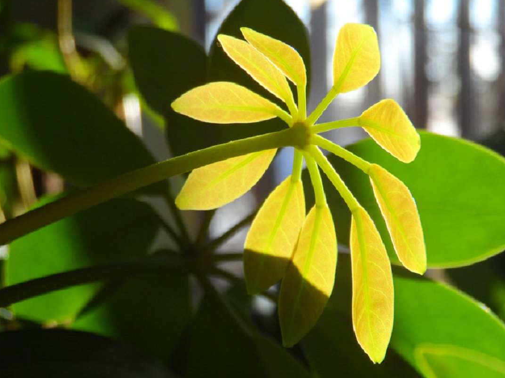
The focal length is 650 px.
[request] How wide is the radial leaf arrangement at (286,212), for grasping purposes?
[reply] approximately 78 mm
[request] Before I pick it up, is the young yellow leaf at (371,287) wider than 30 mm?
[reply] no
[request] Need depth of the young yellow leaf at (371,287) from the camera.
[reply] approximately 199 mm
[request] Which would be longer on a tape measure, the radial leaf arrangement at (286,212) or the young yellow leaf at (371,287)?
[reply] the radial leaf arrangement
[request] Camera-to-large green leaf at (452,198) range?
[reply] approximately 268 mm
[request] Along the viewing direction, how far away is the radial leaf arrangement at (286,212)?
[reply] approximately 220 mm
